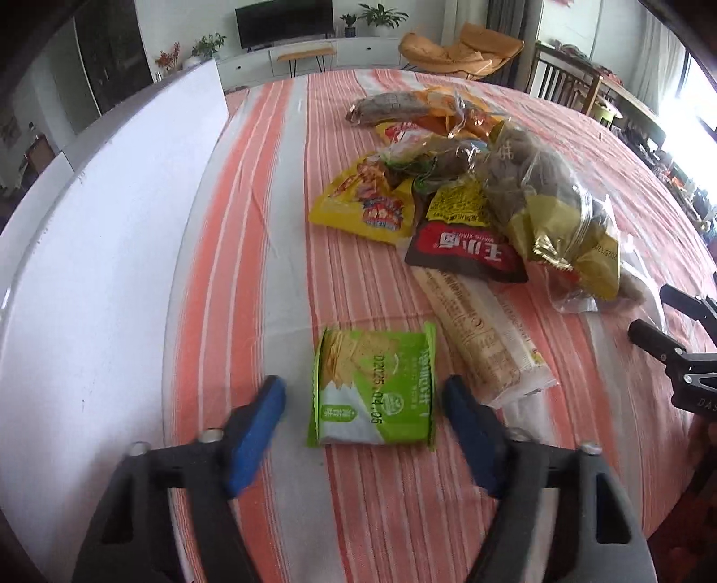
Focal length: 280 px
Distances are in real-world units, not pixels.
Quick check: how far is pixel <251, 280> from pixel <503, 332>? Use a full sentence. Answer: From pixel <251, 280> to pixel <503, 332> it is 135 mm.
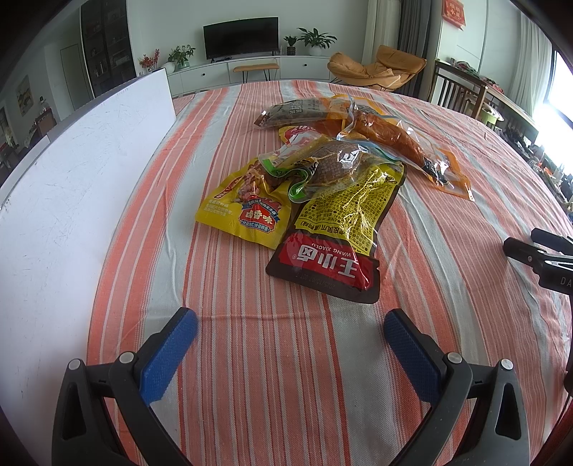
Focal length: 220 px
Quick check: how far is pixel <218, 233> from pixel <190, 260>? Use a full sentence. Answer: From pixel <218, 233> to pixel <190, 260> it is 27 mm.
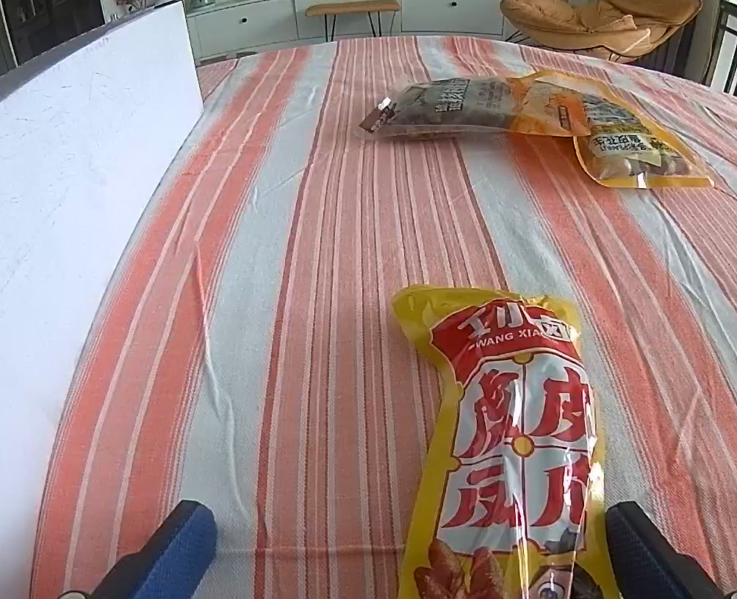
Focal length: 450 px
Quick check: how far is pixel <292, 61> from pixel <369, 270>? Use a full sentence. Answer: From pixel <292, 61> to pixel <369, 270> it is 348 mm.
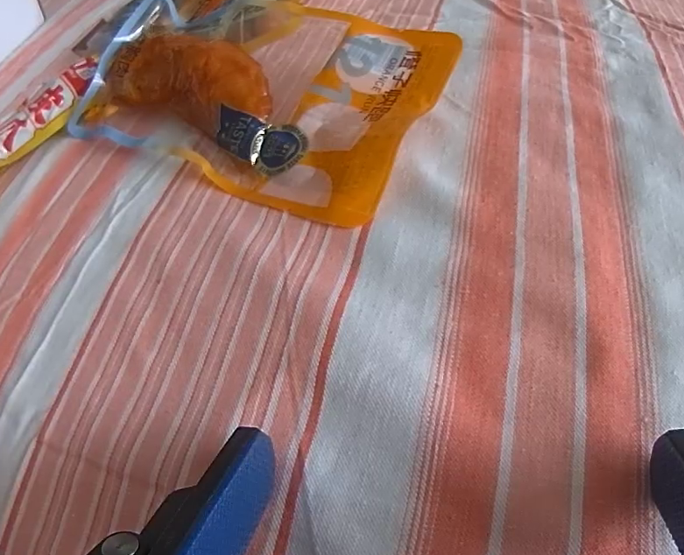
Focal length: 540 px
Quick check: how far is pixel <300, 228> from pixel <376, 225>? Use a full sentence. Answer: From pixel <300, 228> to pixel <376, 225> it is 24 mm.
